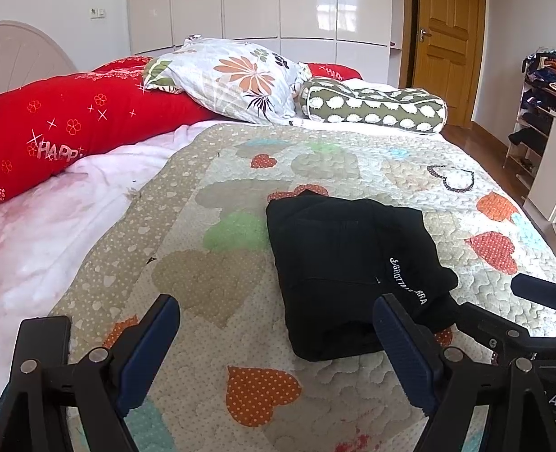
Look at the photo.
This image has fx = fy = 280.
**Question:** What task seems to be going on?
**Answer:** Folding clothing on a bed

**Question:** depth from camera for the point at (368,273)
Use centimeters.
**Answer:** I'd say 24.8 cm.

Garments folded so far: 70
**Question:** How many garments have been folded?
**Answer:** 70 garments

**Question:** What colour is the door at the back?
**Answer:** Brown

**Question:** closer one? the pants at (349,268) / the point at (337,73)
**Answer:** I'd say the pants at (349,268).

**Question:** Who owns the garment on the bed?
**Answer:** I can't tell from the photo who owns it.

